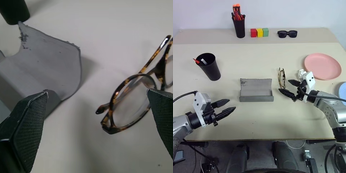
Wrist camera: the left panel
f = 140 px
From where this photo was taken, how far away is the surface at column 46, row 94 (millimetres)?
99 mm
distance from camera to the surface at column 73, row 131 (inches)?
5.4 in
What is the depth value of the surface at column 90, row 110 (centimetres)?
14.9 cm
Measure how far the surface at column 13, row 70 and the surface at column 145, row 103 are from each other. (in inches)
7.7 in
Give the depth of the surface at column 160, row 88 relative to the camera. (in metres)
0.152 m
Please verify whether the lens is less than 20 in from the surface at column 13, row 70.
Yes
